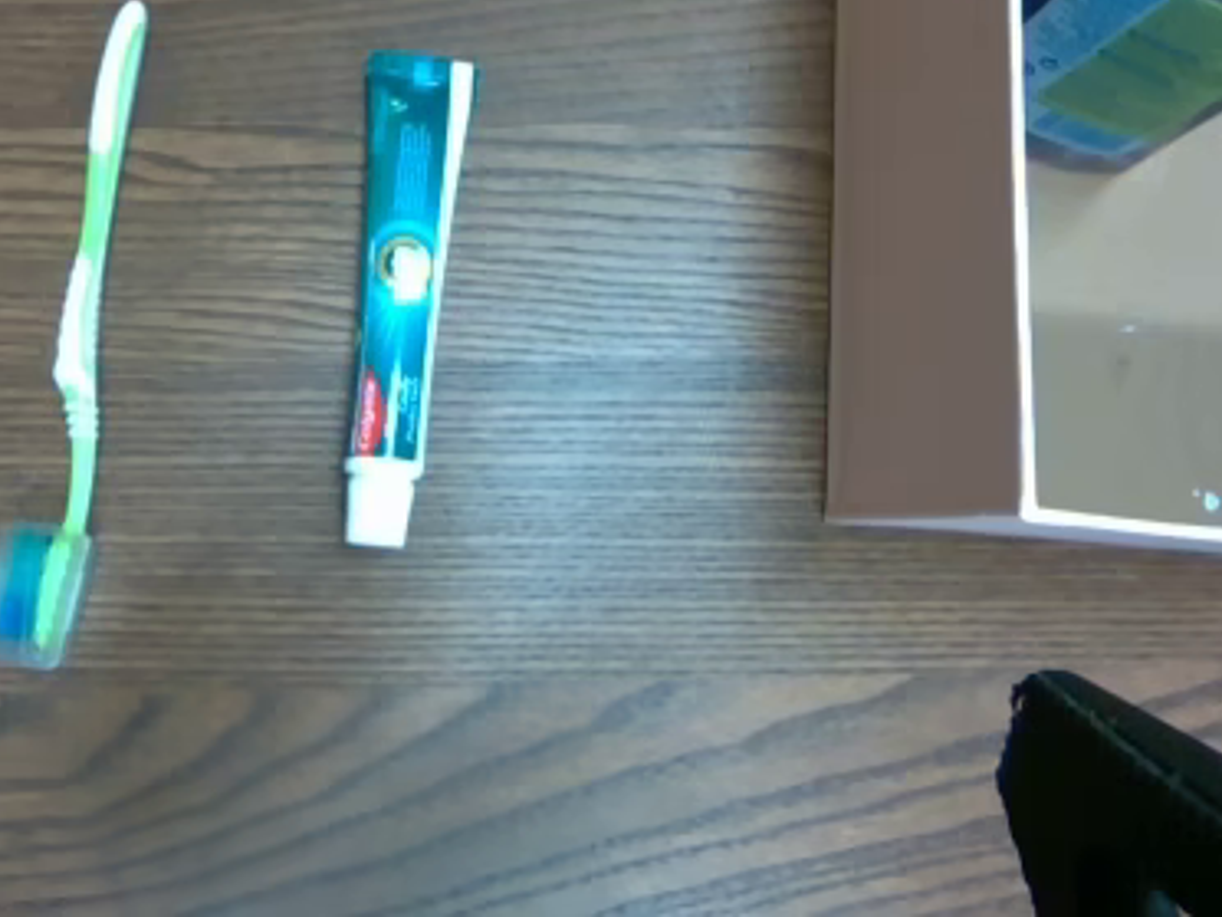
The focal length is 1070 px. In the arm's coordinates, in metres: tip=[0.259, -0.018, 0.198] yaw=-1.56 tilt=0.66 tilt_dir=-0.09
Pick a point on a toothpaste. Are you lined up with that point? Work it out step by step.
Toothpaste: at (408, 297)
Where the gripper would land if lowered straight down: (424, 600)
Gap right in the picture ≈ -0.006 m
Gap up in the picture ≈ 0.082 m
Picture right, in the arm's axes = (cos(yaw), sin(yaw)) = (cos(-1.56), sin(-1.56)) = (0.011, -1.000)
Picture up, in the arm's axes = (-sin(yaw), cos(yaw)) = (1.000, 0.011)
Move = gap right × picture right + gap up × picture up = -0.006 × (0.011, -1.000) + 0.082 × (1.000, 0.011) = (0.082, 0.007) m
Goal = tip + move = (0.259, -0.018) + (0.082, 0.007) = (0.341, -0.011) m
Distance to move = √(0.082² + 0.007²) = 0.082 m
Lined up (within 0.02 m)? 0.082 ≥ 0.02, so no
